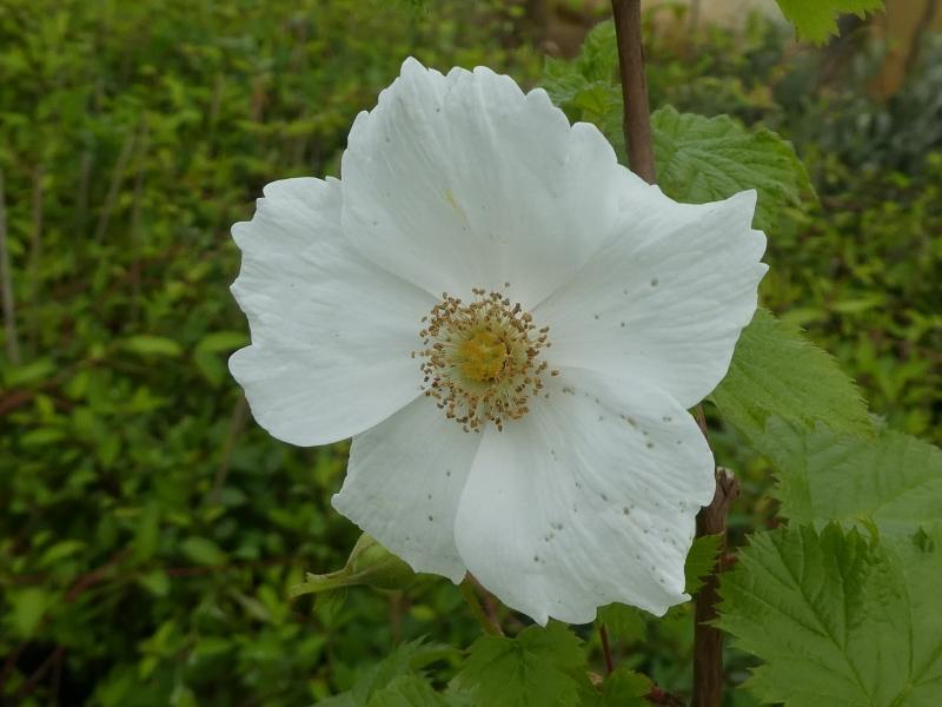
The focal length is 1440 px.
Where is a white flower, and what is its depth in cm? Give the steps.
Pixel: (498, 342)
Edges: (352, 130), (682, 596)
Apparent size = √((682 − 352)² + (596 − 130)²) = 571 px
Real size ≈ 6.9 cm
Distance = focal length × real size ÷ apparent size = 1440 × 6.9 ÷ 571 = 17.4 cm
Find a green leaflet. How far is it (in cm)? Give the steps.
Pixel: (727, 163)
Edges: (654, 138), (813, 192)
Apparent size = √((813 − 654)² + (192 − 138)²) = 168 px
Real size ≈ 2.3 cm
Distance = focal length × real size ÷ apparent size = 1440 × 2.3 ÷ 168 = 19.7 cm
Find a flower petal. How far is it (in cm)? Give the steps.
Pixel: (477, 184)
Edges: (345, 153), (614, 217)
Apparent size = √((614 − 345)² + (217 − 153)²) = 277 px
Real size ≈ 3.3 cm
Distance = focal length × real size ÷ apparent size = 1440 × 3.3 ÷ 277 = 17.2 cm
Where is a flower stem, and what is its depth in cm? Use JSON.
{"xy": [478, 608], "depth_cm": 19.9}
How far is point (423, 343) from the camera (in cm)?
18.7
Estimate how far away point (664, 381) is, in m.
0.166
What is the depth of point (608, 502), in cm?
16.8
